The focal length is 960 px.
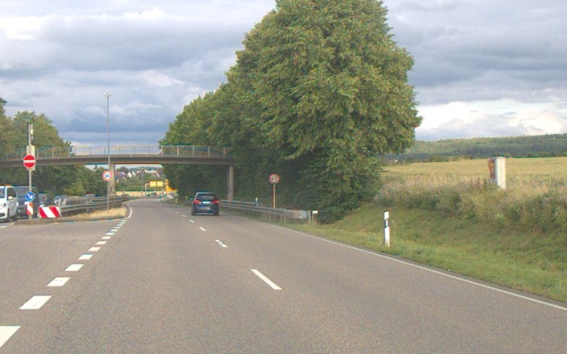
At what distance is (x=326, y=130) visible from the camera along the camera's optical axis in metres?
50.4

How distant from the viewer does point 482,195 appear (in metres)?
33.9

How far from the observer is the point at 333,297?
46.6 feet

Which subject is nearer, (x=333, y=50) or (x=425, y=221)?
(x=425, y=221)

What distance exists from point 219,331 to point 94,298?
3.72 m

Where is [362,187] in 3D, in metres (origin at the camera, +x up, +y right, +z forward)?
(-0.52, 4.13, 51.04)

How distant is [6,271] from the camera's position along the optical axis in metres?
18.0

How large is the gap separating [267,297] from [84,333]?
14.9 feet

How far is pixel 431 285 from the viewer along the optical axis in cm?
1655

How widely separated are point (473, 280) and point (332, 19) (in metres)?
35.6

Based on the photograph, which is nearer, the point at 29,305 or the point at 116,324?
the point at 116,324

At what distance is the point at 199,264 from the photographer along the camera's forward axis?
20.3 m

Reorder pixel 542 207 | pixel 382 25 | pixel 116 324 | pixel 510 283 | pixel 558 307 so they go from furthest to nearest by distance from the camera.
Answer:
pixel 382 25 → pixel 542 207 → pixel 510 283 → pixel 558 307 → pixel 116 324

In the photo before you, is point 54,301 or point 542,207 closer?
point 54,301

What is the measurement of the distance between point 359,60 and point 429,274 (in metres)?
34.0

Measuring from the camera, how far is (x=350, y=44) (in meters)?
52.7

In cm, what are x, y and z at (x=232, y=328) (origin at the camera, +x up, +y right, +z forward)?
(-163, -58, 1084)

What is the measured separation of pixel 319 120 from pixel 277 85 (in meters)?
3.16

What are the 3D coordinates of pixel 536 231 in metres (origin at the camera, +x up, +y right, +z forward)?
(-1.43, 6.88, 27.19)

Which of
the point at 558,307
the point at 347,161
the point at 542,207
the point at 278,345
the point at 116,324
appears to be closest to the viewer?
the point at 278,345

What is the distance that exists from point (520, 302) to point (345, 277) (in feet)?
14.3

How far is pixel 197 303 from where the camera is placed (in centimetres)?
1307

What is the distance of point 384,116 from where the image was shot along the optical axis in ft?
168
